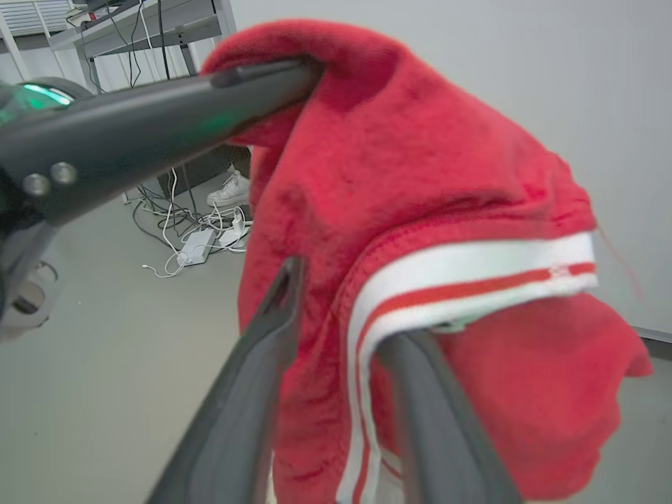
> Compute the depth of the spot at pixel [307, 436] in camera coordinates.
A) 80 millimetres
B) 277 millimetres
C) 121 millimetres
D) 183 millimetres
C)
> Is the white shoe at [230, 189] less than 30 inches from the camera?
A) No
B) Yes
A)
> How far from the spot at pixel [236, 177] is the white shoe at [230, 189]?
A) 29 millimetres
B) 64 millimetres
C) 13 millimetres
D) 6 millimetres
B)
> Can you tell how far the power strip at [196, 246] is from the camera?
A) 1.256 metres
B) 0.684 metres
A)
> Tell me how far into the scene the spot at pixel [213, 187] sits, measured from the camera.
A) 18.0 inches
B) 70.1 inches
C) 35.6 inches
B)
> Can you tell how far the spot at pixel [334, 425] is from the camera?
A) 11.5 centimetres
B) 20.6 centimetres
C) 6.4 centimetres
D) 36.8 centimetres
A)
